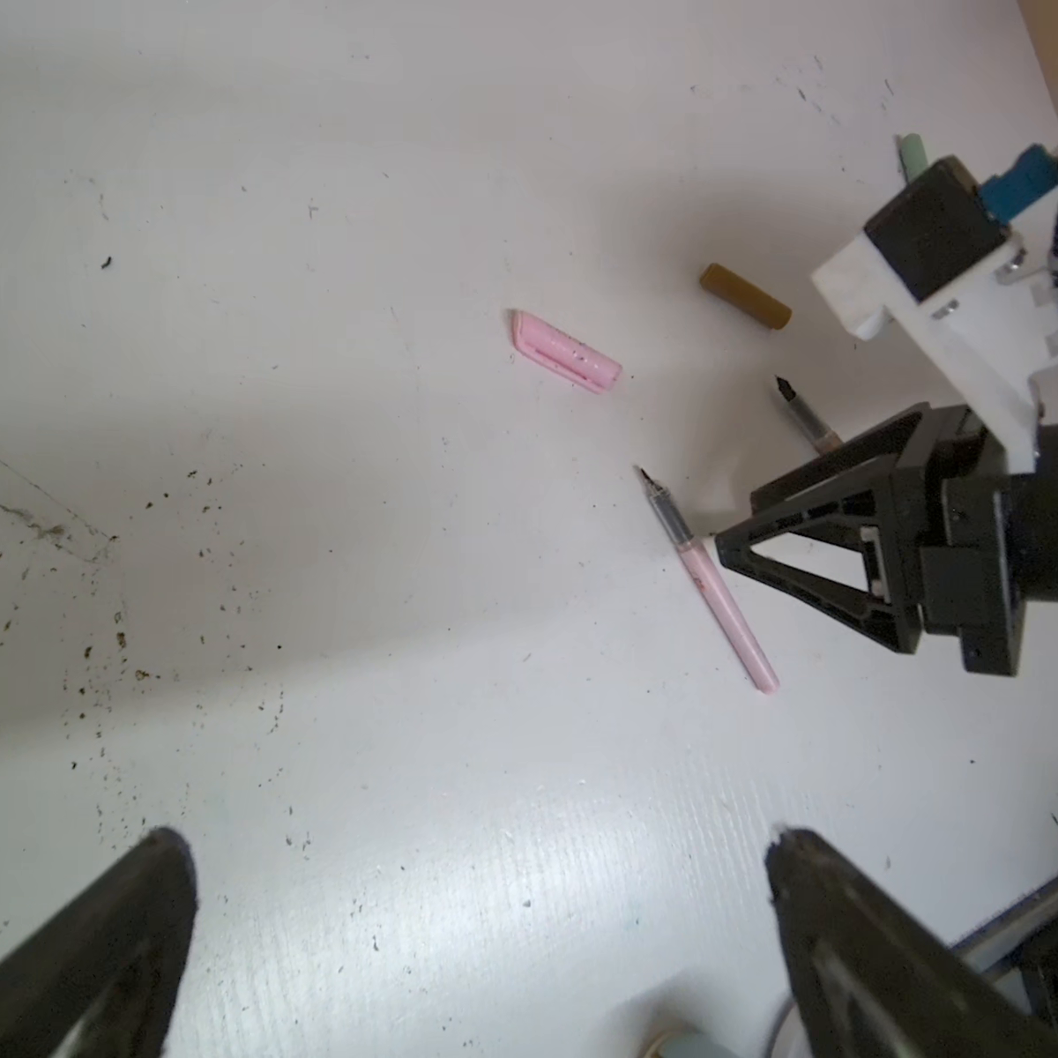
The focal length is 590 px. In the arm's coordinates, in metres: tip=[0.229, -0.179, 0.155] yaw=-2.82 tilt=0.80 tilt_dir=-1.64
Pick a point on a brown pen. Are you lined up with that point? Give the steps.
Brown pen: pixel (799, 413)
Going straight down, the gripper lands at: (342, 767)
Error right in the image ≈ 0.244 m
Error up in the image ≈ 0.169 m
Image right, in the arm's axes = (cos(yaw), sin(yaw)) = (cos(-2.82), sin(-2.82)) = (-0.949, -0.316)
Image up, in the arm's axes = (-sin(yaw), cos(yaw)) = (0.316, -0.949)
Move = error right × image right + error up × image up = 0.244 × (-0.949, -0.316) + 0.169 × (0.316, -0.949) = (-0.178, -0.237) m
Goal = tip + move = (0.229, -0.179) + (-0.178, -0.237) = (0.051, -0.416) m
Distance to move = √((-0.178)² + (-0.237)²) = 0.296 m
Lined up (within 0.02 m)? 0.296 ≥ 0.02, so no
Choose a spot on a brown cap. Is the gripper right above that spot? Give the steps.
Brown cap: pixel (744, 296)
Going straight down, the gripper lands at: (342, 767)
Error right in the image ≈ 0.207 m
Error up in the image ≈ 0.227 m
Image right, in the arm's axes = (cos(yaw), sin(yaw)) = (cos(-2.82), sin(-2.82)) = (-0.949, -0.316)
Image up, in the arm's axes = (-sin(yaw), cos(yaw)) = (0.316, -0.949)
Move = error right × image right + error up × image up = 0.207 × (-0.949, -0.316) + 0.227 × (0.316, -0.949) = (-0.125, -0.281) m
Goal = tip + move = (0.229, -0.179) + (-0.125, -0.281) = (0.104, -0.460) m
Distance to move = √((-0.125)² + (-0.281)²) = 0.308 m
Lined up (within 0.02 m)? 0.308 ≥ 0.02, so no
